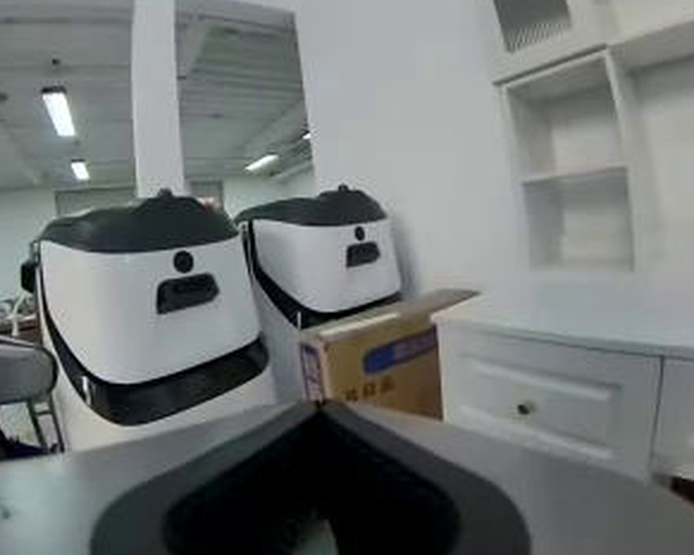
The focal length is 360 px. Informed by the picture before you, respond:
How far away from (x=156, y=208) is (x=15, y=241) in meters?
4.957

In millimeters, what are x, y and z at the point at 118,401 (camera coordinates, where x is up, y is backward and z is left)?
(-278, -682, 483)

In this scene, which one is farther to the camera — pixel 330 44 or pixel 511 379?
pixel 330 44

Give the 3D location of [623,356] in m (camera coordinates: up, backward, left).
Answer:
(-0.111, -0.406, -0.357)

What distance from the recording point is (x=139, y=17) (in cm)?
134.3

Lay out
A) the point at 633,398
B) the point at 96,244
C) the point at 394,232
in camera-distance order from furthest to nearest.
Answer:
the point at 394,232, the point at 96,244, the point at 633,398

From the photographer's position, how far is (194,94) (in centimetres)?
316.4

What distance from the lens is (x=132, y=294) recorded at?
0.711 meters

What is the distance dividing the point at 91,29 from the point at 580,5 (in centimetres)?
277.0

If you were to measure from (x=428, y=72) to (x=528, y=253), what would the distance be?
79.8 cm

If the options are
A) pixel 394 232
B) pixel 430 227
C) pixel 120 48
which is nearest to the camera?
pixel 430 227

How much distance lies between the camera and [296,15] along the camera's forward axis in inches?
72.30

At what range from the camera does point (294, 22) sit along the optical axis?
194.6 cm

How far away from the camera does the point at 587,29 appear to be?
0.572 m

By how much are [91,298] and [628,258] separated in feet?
4.291

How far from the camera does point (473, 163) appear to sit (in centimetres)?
114.4

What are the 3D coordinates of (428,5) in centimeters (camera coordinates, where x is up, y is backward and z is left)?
(101.2, -110.9, -31.8)

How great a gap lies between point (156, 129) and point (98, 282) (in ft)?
3.682

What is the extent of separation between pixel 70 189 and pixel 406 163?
5.019 meters

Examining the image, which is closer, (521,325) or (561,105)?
(521,325)

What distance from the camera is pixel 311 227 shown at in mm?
1148

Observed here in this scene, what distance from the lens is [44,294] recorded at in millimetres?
739

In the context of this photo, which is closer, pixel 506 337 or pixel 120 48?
pixel 506 337
